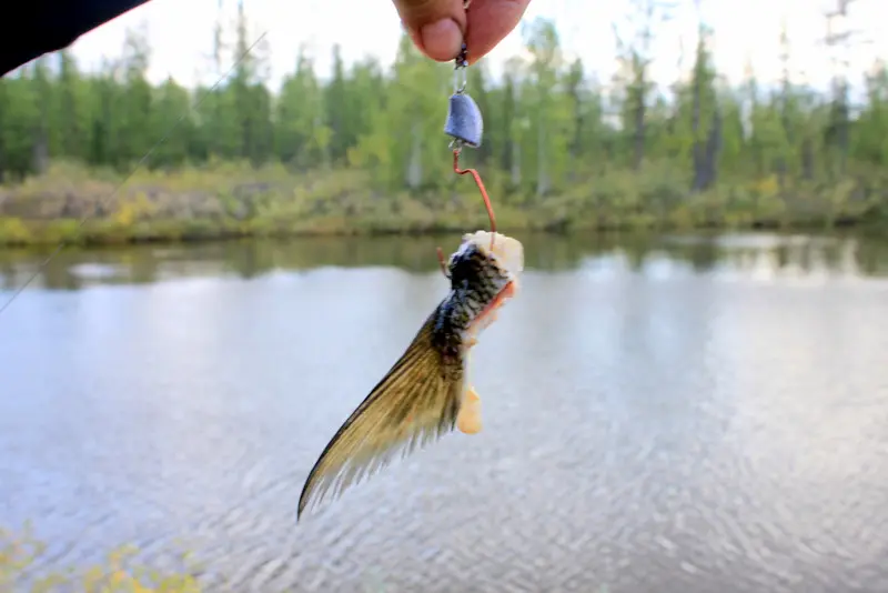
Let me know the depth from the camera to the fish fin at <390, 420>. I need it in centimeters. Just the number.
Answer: 44.4
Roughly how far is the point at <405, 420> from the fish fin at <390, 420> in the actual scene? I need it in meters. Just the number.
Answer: 0.005
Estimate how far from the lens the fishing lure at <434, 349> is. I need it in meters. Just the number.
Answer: 0.442
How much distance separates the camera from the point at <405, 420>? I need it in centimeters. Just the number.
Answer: 44.7
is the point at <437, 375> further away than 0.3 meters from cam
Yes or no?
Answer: Yes
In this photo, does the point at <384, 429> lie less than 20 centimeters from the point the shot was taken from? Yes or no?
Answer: No
